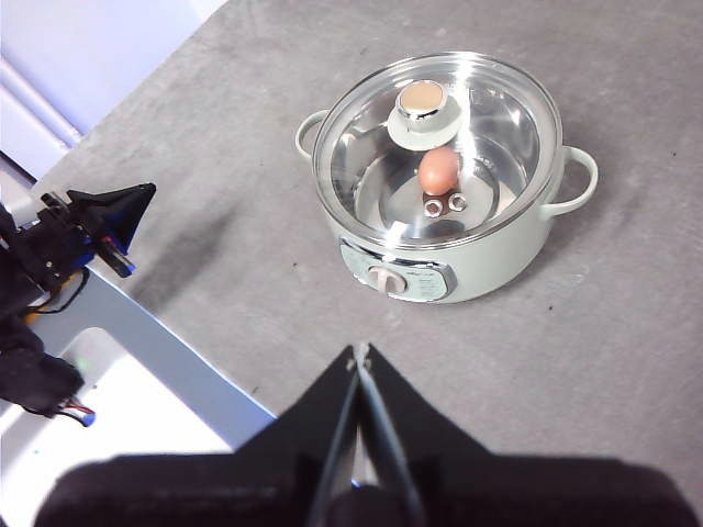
I'm checking: pixel 311,486 further than 10 cm from the camera?
no

Which of pixel 499,227 and the egg at pixel 438,171 is the camera farther from?
egg at pixel 438,171

More than 40 cm between the camera and pixel 241,237?
yes

How far are pixel 464,433 and the egg at pixel 438,171 from each other, in cm? Number only.
45.8

distance from camera to pixel 464,433, in cm? Number only.
8.6

Say the depth of pixel 326,33. Report lengths in cm. Number only.
82.2

What's the camera depth reading for pixel 344,434, in cm? Number only.
9.6

What depth does the camera see pixel 194,87 at, in cm? Number only.
83.0

